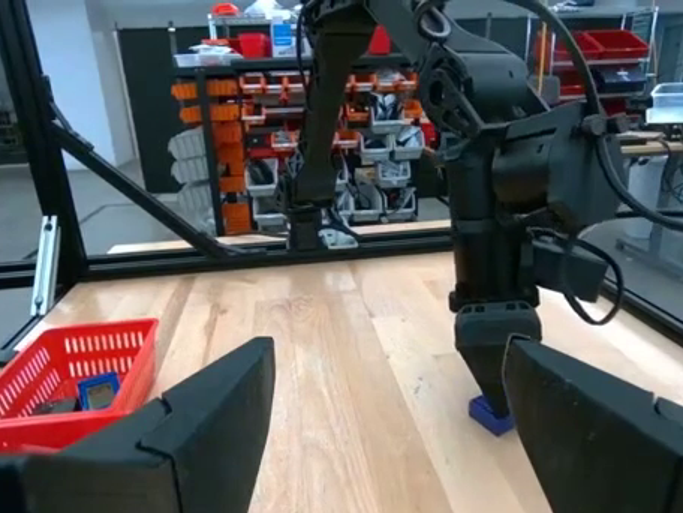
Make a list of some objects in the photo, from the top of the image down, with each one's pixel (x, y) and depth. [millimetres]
1. red storage bin: [616, 44]; 4563 mm
2. red storage bin: [253, 45]; 2434 mm
3. orange storage bin: [180, 90]; 2455 mm
4. orange storage bin: [223, 134]; 2522 mm
5. orange storage bin: [229, 183]; 2636 mm
6. orange storage bin: [237, 218]; 2690 mm
7. black plastic part: [484, 330]; 347 mm
8. blue electronic device: [96, 393]; 436 mm

